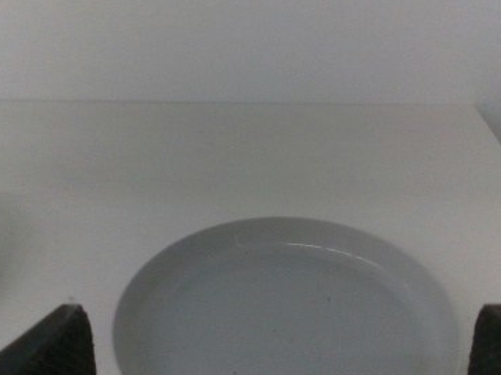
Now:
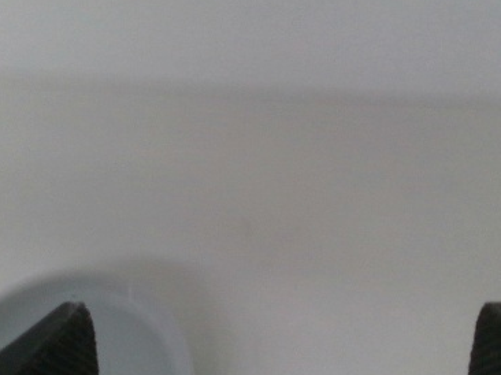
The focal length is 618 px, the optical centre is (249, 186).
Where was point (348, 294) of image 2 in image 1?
[151, 186]
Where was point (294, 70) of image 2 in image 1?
[114, 40]
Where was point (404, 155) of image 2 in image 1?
[209, 110]
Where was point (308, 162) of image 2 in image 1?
[124, 113]
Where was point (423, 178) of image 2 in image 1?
[225, 122]
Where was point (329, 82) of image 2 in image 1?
[145, 55]
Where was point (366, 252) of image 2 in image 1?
[170, 162]
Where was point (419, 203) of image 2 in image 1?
[220, 136]
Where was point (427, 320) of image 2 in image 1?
[222, 198]
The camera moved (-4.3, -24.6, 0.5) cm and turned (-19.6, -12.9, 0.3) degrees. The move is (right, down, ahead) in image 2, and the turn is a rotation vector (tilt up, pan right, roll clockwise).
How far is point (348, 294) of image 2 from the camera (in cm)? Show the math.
Same point in image 1: (151, 186)
Lens distortion: small
With the camera's turn undone = (151, 186) rotated by (19.6, 12.9, -0.3) degrees = (290, -34)
Disparity in y = -34 - 294 = -328 px
Pixels from centre = -34 - 186 = -220 px
Depth = (focal length × move down - pixels from centre × move ahead) / disparity = (618 × (-24.6) - (-220) × 0.5) / (-328) = (-15202.8 - (-110)) / (-328) = -15092.8 / (-328) = 46.0 cm
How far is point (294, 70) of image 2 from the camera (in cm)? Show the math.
Same point in image 1: (114, 40)
Lens distortion: small
With the camera's turn undone = (114, 40) rotated by (19.6, 12.9, -0.3) degrees = (245, -206)
Disparity in y = -206 - 70 = -276 px
Pixels from centre = -206 - 186 = -392 px
Depth = (focal length × move down - pixels from centre × move ahead) / disparity = (618 × (-24.6) - (-392) × 0.5) / (-276) = (-15202.8 - (-196)) / (-276) = -15006.8 / (-276) = 54.4 cm
